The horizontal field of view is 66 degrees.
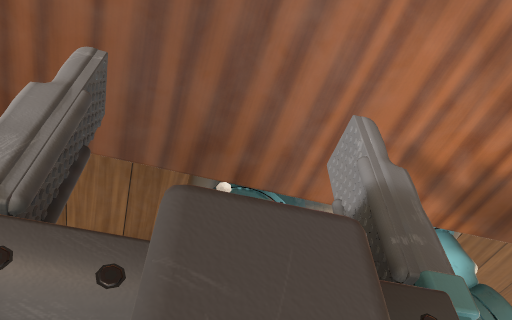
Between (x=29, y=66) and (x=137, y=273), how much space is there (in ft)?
1.408

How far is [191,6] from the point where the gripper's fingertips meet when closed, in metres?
0.260

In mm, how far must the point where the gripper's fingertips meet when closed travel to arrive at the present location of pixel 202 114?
305

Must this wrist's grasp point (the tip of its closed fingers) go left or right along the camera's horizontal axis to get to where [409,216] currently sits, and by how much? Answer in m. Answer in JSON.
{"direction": "right", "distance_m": 0.056}

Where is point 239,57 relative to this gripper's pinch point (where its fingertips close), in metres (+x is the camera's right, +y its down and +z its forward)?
(-0.007, -0.089, 0.253)

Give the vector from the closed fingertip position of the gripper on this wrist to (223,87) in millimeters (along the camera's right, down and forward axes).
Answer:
(-25, -62, 276)

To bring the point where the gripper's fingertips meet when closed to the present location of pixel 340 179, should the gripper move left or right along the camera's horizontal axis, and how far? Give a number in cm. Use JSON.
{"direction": "right", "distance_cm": 4.4}

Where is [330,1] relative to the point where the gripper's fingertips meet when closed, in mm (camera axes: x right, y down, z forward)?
(82, -133, 217)

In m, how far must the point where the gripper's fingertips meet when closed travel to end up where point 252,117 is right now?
0.303

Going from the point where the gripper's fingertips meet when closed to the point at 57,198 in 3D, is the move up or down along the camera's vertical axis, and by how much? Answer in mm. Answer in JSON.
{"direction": "down", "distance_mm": 30}

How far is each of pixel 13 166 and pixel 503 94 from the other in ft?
1.607

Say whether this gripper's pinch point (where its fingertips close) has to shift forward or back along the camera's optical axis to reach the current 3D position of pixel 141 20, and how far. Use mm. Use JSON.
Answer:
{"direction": "forward", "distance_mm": 228}

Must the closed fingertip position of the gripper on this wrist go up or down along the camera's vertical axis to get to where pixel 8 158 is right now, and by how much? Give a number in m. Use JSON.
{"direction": "down", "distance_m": 0.018}

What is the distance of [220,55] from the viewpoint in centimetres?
40.9

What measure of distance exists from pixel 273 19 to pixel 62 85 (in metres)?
0.302

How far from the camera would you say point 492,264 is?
6.185 feet

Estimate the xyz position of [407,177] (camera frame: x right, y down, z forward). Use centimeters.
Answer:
(5.1, 0.6, 13.2)

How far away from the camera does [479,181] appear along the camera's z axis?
0.525 metres

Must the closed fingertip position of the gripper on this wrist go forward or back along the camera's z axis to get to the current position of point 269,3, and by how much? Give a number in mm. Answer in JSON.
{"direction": "forward", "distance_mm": 218}

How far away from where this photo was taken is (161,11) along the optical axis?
0.379 m
